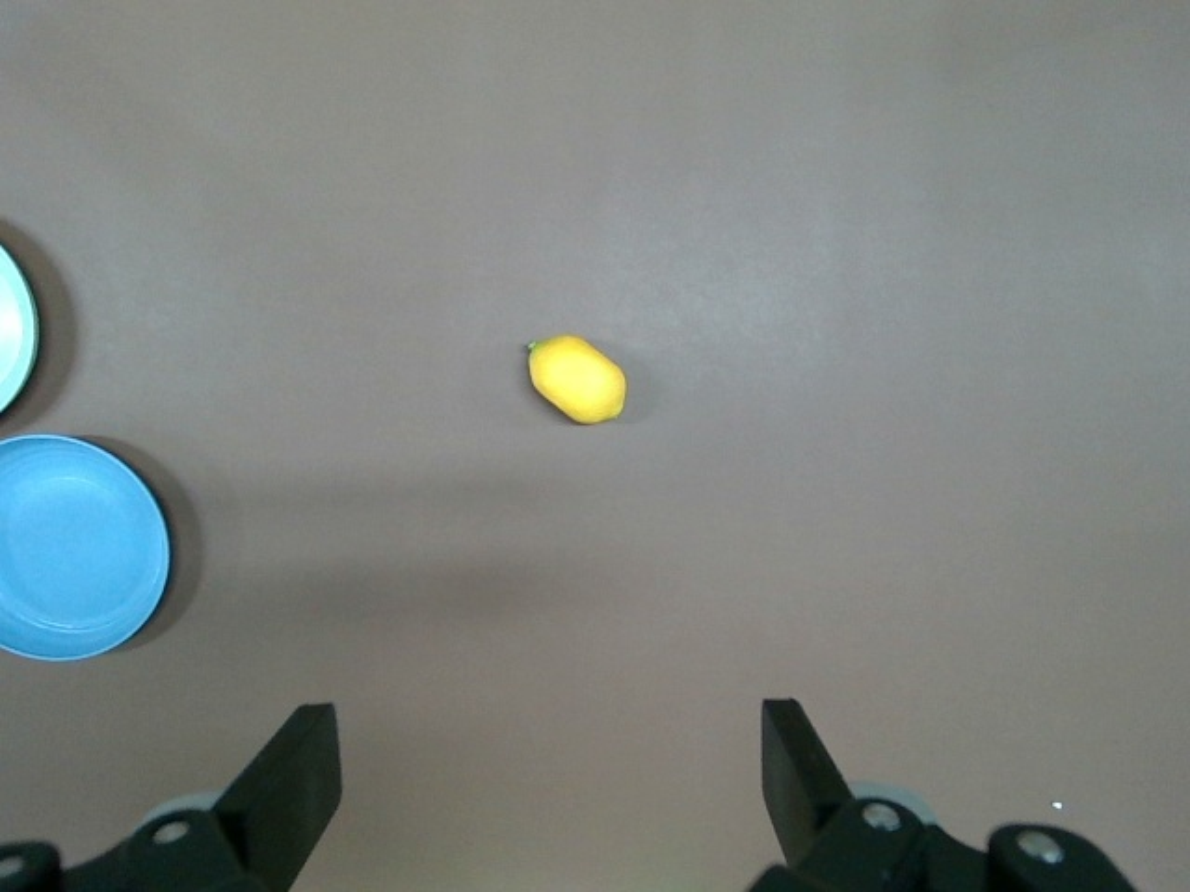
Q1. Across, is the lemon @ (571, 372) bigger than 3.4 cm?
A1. Yes

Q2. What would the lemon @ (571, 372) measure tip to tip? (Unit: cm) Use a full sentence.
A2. The object referred to as the lemon @ (571, 372) is roughly 9.0 cm long.

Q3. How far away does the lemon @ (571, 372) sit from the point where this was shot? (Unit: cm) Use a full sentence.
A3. The lemon @ (571, 372) appears at a camera distance of 56.6 cm.

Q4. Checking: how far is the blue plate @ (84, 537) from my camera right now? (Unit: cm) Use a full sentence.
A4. Looking through the camera, the blue plate @ (84, 537) is about 62.4 cm away.

